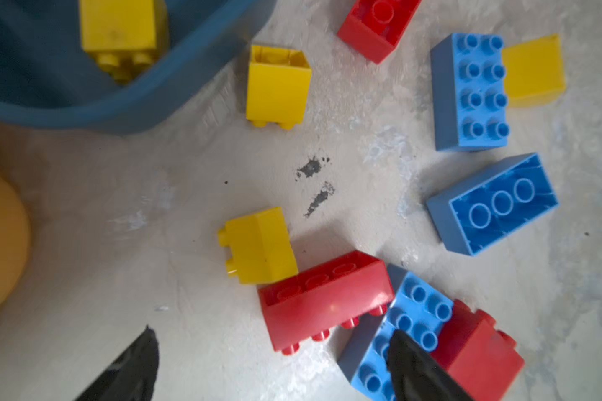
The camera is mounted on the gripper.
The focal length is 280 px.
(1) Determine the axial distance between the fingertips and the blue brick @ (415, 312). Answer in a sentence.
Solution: The fingertips would come level with the blue brick @ (415, 312) after a forward move of 4.4 cm.
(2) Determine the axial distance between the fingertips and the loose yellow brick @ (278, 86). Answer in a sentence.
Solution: The fingertips would come level with the loose yellow brick @ (278, 86) after a forward move of 8.7 cm.
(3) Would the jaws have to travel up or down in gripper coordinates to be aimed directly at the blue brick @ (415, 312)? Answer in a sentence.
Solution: In gripper coordinates, the vertical direction toward the blue brick @ (415, 312) is down.
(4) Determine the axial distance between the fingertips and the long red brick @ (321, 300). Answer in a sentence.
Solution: The fingertips would come level with the long red brick @ (321, 300) after a forward move of 3.5 cm.
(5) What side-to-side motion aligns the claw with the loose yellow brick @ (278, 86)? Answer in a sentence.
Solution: The left/right gap between the gripper fingers and the loose yellow brick @ (278, 86) measures 0.5 cm right.
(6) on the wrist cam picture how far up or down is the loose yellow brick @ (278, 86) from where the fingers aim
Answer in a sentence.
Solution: The TCP, moving up or down in the tool frame to center on the loose yellow brick @ (278, 86), needs to go 6.4 cm up.
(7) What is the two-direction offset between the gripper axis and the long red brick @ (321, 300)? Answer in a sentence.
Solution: Aligning the claw with the long red brick @ (321, 300) in the tool frame takes 2.4 cm right and 2.0 cm down.
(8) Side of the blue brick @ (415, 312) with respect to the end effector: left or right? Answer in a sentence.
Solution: Relative to the end effector, the blue brick @ (415, 312) falls on the right.
